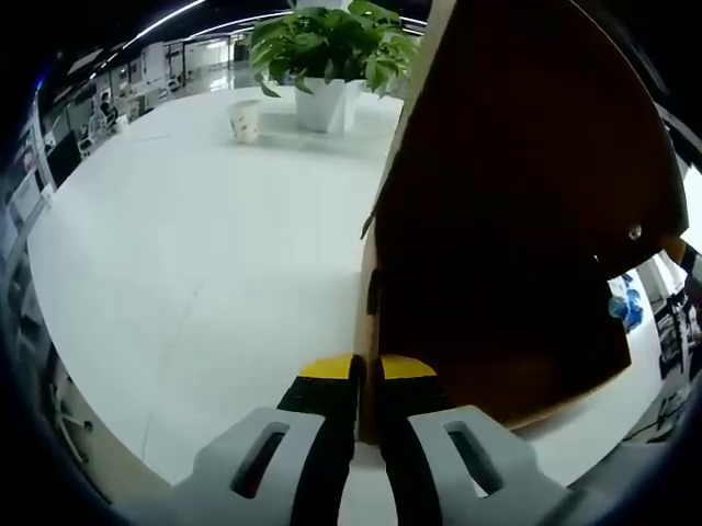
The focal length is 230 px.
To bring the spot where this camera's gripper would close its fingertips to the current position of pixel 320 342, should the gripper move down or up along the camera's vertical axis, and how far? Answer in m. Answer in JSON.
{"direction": "down", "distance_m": 0.023}

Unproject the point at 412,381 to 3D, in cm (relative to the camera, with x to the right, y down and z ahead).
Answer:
(2.0, 4.8, 7.7)

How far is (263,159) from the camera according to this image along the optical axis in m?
0.357

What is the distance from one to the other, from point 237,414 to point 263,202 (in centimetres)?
25.0

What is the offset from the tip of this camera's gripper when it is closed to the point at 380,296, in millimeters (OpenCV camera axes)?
(12, -29, -9)

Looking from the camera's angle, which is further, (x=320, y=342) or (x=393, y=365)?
(x=320, y=342)

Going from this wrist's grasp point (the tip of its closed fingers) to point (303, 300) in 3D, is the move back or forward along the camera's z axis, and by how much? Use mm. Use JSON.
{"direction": "forward", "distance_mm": 80}

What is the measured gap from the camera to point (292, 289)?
8.28 inches

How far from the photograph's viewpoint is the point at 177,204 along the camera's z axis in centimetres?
26.3

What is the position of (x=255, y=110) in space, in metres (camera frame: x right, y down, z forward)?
(-0.209, -0.284, 0.360)

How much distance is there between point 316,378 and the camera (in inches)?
3.19

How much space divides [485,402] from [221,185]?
421 millimetres

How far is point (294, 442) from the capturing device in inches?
1.78

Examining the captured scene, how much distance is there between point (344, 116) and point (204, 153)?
30.8cm

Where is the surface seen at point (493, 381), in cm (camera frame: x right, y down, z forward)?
(12.0, 11.6, 16.2)

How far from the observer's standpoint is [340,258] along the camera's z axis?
0.242 metres

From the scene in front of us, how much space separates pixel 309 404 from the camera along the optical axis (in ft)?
0.210

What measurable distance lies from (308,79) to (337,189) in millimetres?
246

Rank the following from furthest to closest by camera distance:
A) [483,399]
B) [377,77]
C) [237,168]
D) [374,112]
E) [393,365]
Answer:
[374,112]
[237,168]
[377,77]
[483,399]
[393,365]

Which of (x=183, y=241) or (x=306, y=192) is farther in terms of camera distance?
(x=306, y=192)

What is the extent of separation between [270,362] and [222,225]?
0.179 m

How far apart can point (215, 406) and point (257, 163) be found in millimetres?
355

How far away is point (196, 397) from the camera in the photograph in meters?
0.127

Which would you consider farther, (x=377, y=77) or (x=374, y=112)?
(x=374, y=112)

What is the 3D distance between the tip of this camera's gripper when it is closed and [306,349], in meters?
0.072

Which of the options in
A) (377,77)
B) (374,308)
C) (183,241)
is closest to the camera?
(374,308)

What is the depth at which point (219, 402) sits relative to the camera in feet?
0.429
